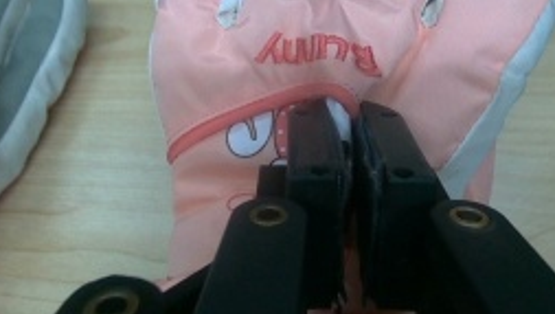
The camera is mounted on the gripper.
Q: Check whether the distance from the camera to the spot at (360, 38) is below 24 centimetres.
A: yes
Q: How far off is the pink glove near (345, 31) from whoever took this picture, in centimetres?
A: Roughly 11.6 centimetres.
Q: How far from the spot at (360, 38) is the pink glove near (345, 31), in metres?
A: Approximately 0.004 metres.
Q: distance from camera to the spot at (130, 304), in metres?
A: 0.059 metres.
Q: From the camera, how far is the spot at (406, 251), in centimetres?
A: About 7.9 centimetres from the camera.
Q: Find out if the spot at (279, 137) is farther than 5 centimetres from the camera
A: yes
